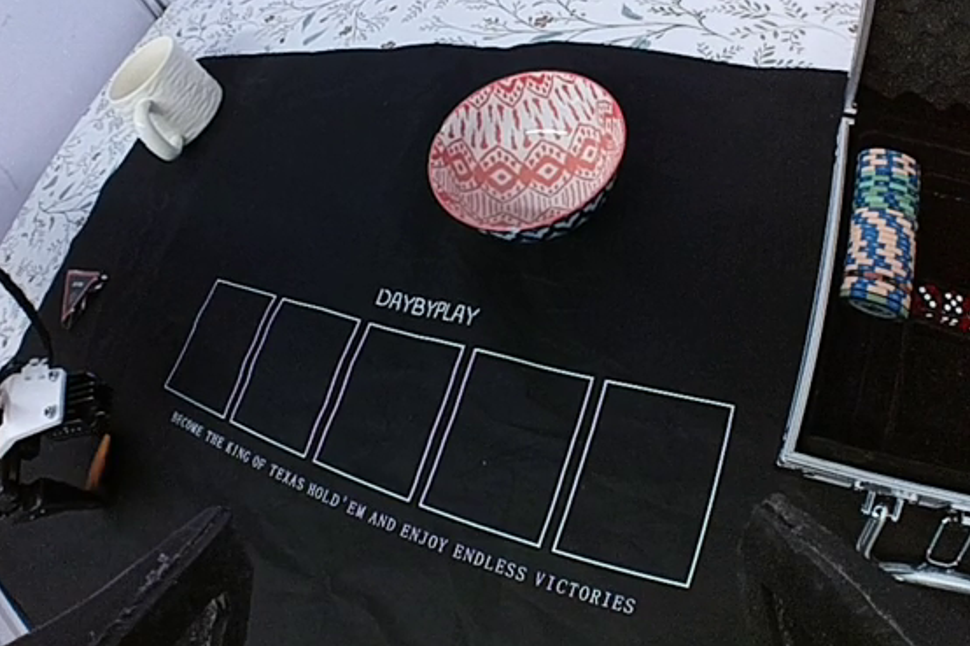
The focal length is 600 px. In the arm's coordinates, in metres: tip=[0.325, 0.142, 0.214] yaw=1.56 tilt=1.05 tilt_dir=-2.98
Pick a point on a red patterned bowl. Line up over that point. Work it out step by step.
Red patterned bowl: pixel (527, 153)
Going straight down, the gripper lands at: (616, 567)
Gap right in the picture ≈ -0.028 m
Gap up in the picture ≈ 0.254 m
Picture right, in the arm's axes = (cos(yaw), sin(yaw)) = (cos(1.56), sin(1.56)) = (0.011, 1.000)
Picture up, in the arm's axes = (-sin(yaw), cos(yaw)) = (-1.000, 0.011)
Move = gap right × picture right + gap up × picture up = -0.028 × (0.011, 1.000) + 0.254 × (-1.000, 0.011) = (-0.254, -0.025) m
Goal = tip + move = (0.325, 0.142) + (-0.254, -0.025) = (0.071, 0.117) m
Distance to move = √((-0.254)² + (-0.025)²) = 0.255 m
Lined up to begin with (within 0.02 m)? 0.255 ≥ 0.02, so no
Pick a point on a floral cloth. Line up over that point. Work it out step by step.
Floral cloth: pixel (734, 13)
Going straight down, the gripper lands at: (616, 567)
Gap right in the picture ≈ 0.147 m
Gap up in the picture ≈ 0.368 m
Picture right, in the arm's axes = (cos(yaw), sin(yaw)) = (cos(1.56), sin(1.56)) = (0.011, 1.000)
Picture up, in the arm's axes = (-sin(yaw), cos(yaw)) = (-1.000, 0.011)
Move = gap right × picture right + gap up × picture up = 0.147 × (0.011, 1.000) + 0.368 × (-1.000, 0.011) = (-0.366, 0.151) m
Goal = tip + move = (0.325, 0.142) + (-0.366, 0.151) = (-0.041, 0.293) m
Distance to move = √((-0.366)² + 0.151²) = 0.396 m
Lined up to begin with (within 0.02 m)? 0.396 ≥ 0.02, so no
